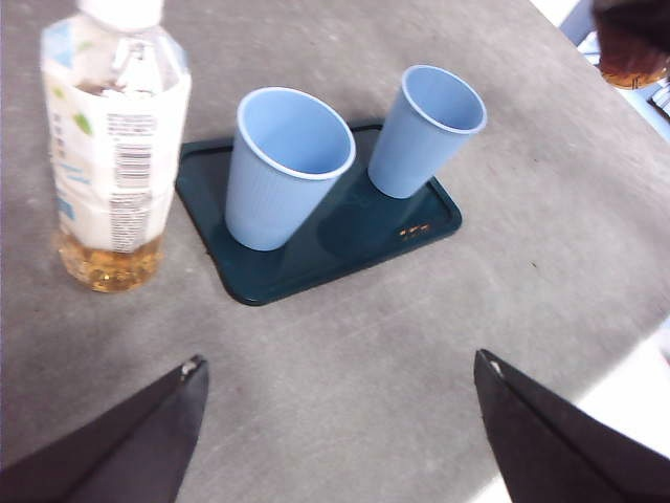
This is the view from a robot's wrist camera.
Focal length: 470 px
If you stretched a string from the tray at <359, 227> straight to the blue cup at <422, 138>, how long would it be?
It comes to 3.9in.
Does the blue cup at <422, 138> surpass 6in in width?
no
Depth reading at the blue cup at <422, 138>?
The blue cup at <422, 138> sits about 16.3in away.
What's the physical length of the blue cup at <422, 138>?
Estimated 4.9in.
